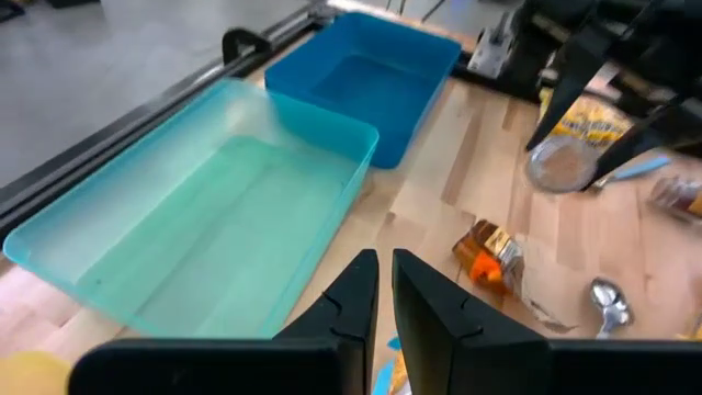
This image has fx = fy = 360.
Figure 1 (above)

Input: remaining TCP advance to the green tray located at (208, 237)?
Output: 201 mm
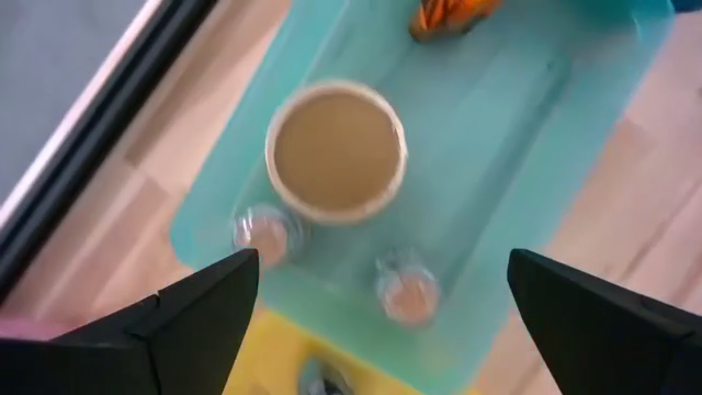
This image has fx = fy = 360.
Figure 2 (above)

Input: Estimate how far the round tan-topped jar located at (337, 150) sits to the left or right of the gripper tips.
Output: left: 17 mm
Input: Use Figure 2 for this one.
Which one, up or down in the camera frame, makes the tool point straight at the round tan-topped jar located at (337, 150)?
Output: up
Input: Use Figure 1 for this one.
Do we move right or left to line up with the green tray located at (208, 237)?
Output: left
